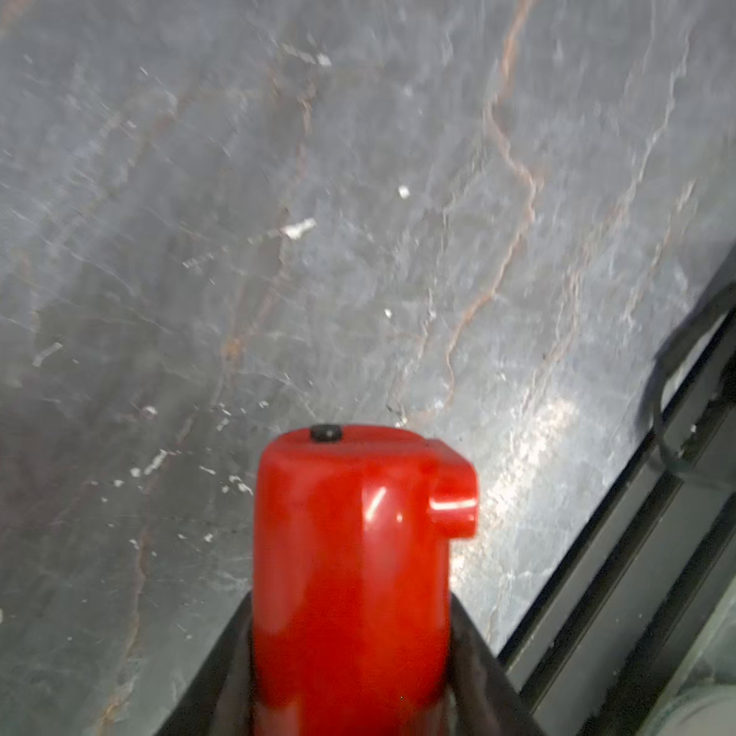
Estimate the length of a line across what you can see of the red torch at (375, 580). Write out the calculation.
Actual size ≈ 3.4 cm
Edges: (253, 579), (448, 581)
Apparent size = √((448 − 253)² + (581 − 579)²) = 195 px
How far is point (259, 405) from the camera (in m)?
0.196
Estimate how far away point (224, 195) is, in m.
0.206
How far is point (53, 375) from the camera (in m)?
0.199
